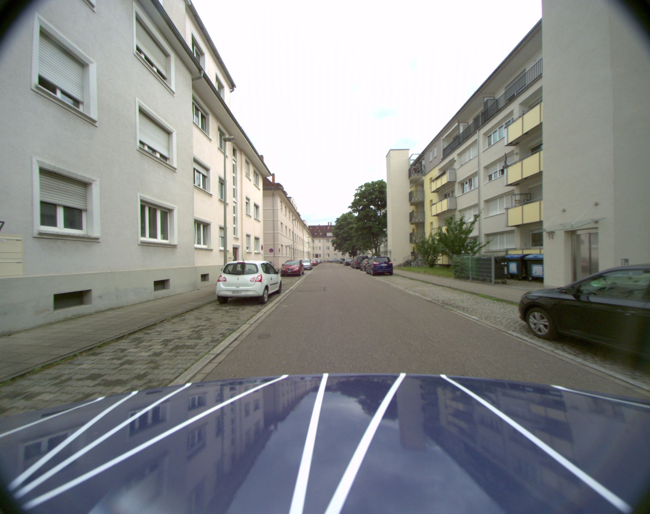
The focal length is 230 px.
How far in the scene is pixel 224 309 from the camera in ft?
24.8

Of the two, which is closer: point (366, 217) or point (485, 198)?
point (485, 198)

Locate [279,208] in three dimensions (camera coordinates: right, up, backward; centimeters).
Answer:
(-606, 669, -2985)

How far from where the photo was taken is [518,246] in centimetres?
1543

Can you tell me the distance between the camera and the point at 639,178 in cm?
707

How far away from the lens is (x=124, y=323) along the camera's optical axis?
5.73m

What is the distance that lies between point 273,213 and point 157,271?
2174 centimetres

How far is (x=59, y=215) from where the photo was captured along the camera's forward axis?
5458 mm

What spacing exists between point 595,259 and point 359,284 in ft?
31.1

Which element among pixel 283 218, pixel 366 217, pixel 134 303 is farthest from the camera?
pixel 366 217

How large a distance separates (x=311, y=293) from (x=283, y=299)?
1.68 m

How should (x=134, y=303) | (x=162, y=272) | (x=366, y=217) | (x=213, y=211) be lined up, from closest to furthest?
(x=134, y=303)
(x=162, y=272)
(x=213, y=211)
(x=366, y=217)

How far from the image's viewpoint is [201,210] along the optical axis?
1185 centimetres

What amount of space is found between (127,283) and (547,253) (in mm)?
15146

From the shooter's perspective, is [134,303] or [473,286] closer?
[134,303]

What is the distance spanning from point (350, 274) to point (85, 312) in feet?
58.0

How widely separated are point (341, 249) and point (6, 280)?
2877 inches

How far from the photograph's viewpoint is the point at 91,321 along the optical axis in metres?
5.77

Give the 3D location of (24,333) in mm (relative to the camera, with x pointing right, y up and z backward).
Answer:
(-6019, -1467, -4558)

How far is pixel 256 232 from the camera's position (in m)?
20.8

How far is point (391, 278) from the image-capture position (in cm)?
1713

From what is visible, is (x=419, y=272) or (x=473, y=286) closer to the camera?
(x=473, y=286)

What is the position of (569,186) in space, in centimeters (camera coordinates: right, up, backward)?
(887, 265, -831)
